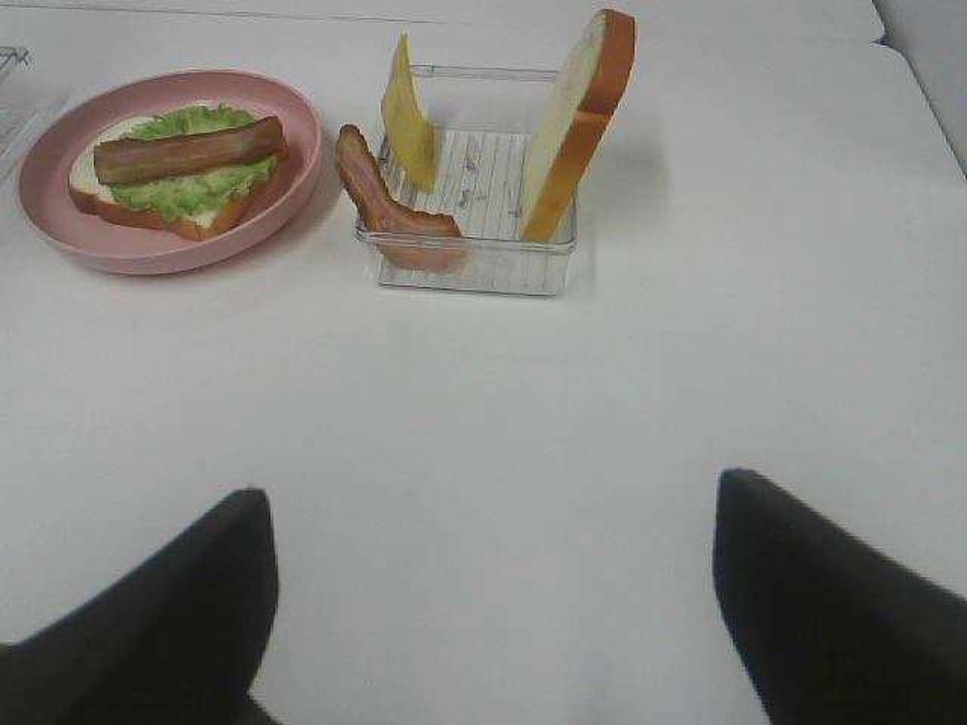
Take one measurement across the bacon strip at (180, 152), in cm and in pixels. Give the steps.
Actual size: about 12.4 cm
Edge pixels: (96, 165), (283, 137)
Size in the image = sqrt((283 - 96)^2 + (165 - 137)^2) = 189 px
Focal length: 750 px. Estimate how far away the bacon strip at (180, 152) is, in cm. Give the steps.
Depth = focal length * actual size / size in the image = 750 * 12.4 / 189 = 49.2 cm
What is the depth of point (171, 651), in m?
0.084
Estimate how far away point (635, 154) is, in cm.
57.0
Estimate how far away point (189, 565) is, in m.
0.091
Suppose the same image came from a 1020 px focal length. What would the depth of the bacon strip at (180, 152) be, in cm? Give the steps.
Depth = focal length * actual size / size in the image = 1020 * 12.4 / 189 = 66.9 cm
